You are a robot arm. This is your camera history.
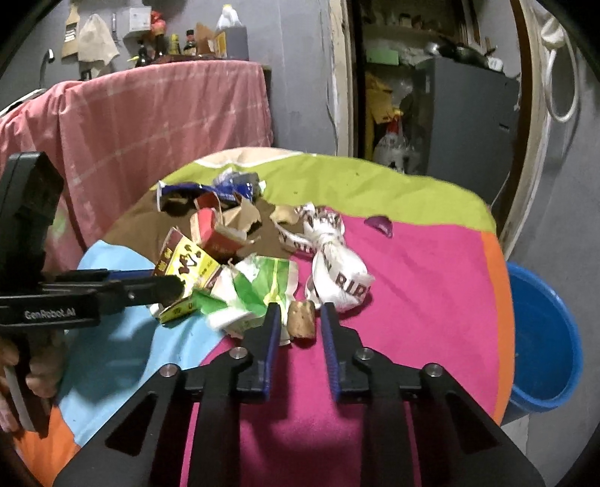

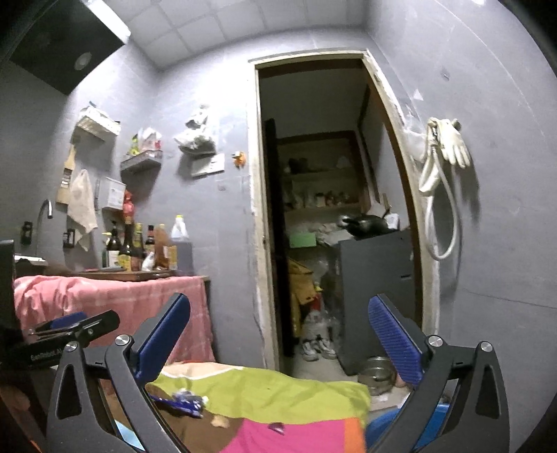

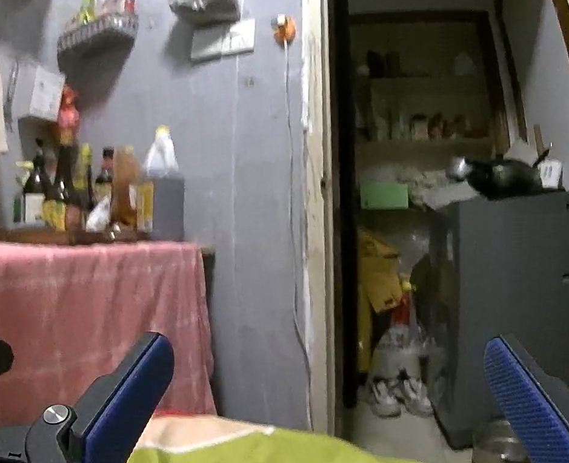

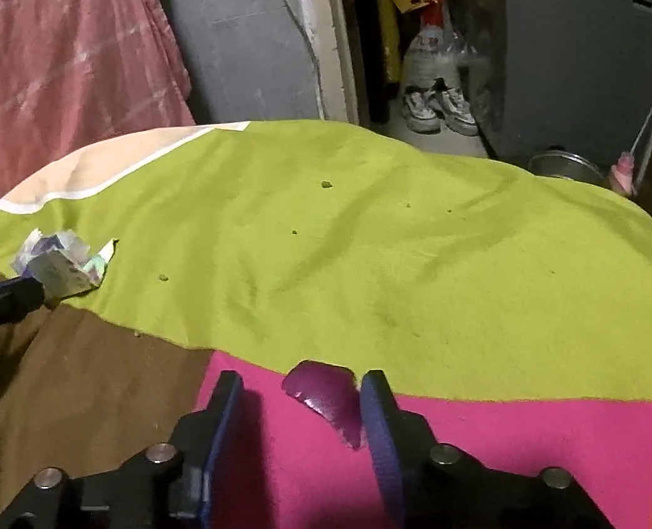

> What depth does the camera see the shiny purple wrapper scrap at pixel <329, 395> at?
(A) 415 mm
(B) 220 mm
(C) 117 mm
C
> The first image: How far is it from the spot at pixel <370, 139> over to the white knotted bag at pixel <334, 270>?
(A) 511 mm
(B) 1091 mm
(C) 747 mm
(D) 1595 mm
D
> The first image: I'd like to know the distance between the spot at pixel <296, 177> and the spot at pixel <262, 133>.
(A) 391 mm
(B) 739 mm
A
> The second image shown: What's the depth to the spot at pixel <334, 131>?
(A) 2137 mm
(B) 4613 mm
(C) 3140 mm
A
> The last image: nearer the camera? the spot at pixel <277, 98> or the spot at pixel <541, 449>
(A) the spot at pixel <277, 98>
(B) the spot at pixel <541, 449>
B
